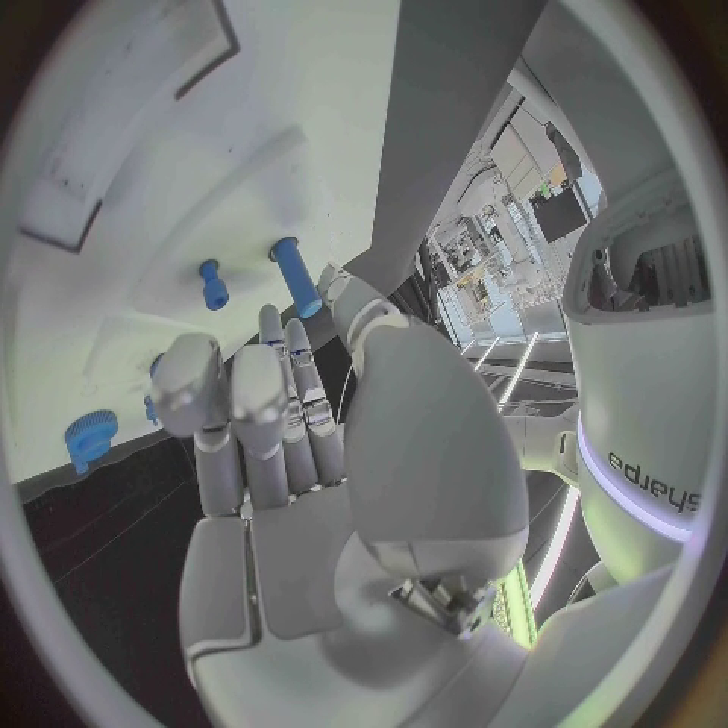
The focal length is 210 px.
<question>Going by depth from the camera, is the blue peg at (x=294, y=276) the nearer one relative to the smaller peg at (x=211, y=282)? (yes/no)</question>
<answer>No</answer>
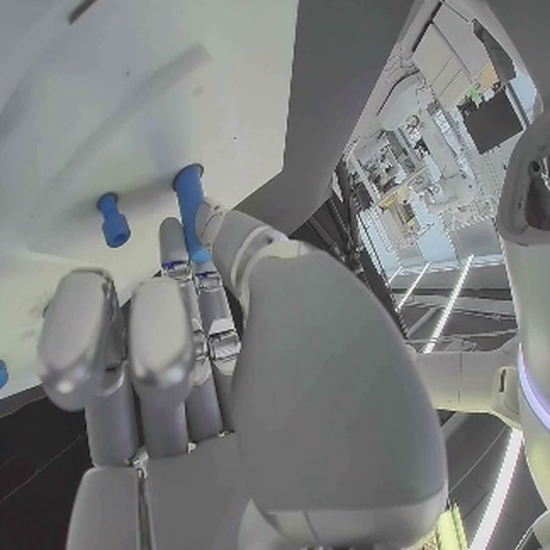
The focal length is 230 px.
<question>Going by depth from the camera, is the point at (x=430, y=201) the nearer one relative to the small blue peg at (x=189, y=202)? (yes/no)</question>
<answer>No</answer>
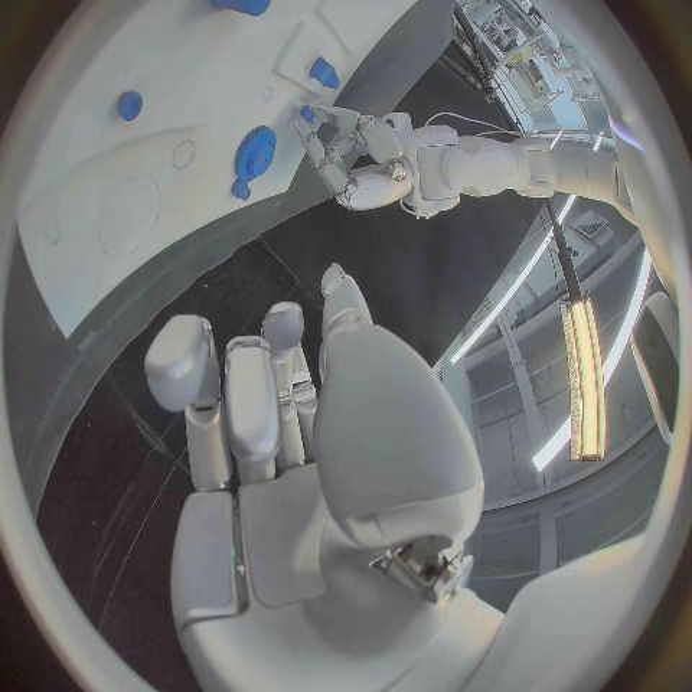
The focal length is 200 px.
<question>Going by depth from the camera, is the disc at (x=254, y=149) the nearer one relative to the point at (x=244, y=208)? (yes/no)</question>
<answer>Yes</answer>
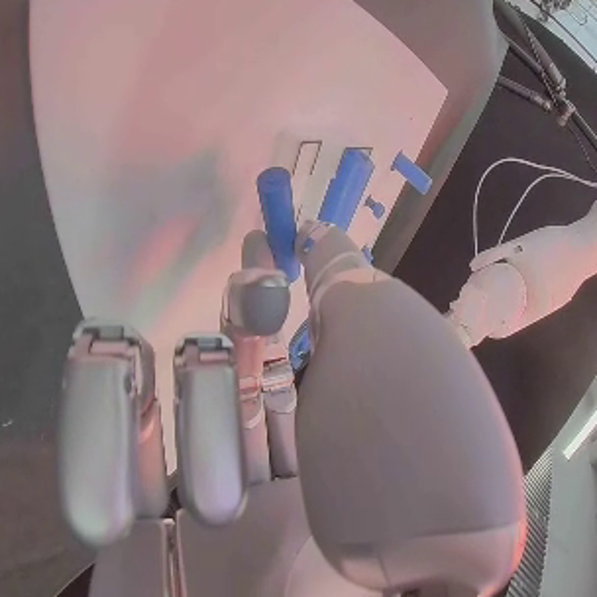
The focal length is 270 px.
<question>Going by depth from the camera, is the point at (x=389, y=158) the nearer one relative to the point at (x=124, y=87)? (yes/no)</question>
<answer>No</answer>
